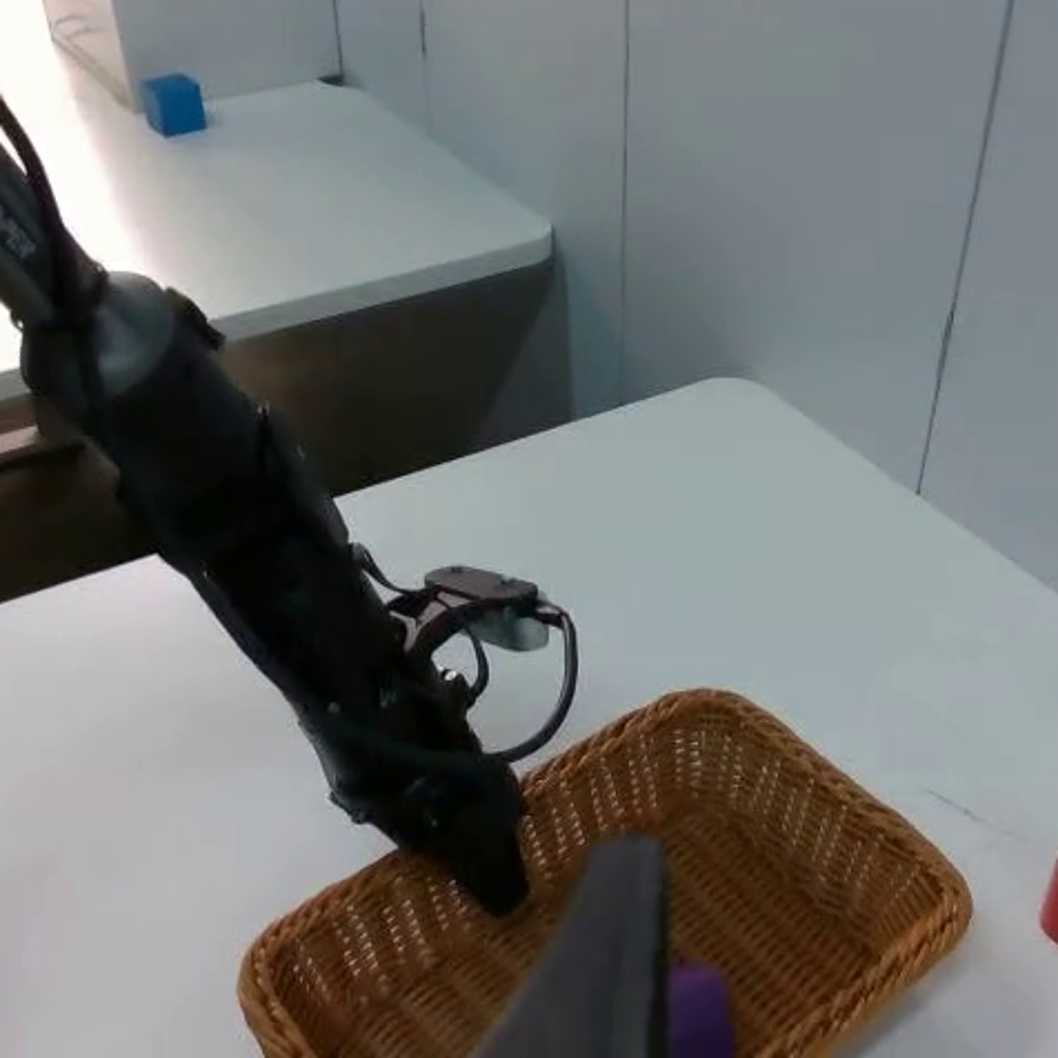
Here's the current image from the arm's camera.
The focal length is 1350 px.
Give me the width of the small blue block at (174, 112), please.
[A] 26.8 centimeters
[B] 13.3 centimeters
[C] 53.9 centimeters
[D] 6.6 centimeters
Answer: D
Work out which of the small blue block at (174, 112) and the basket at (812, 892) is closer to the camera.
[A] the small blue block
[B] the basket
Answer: B
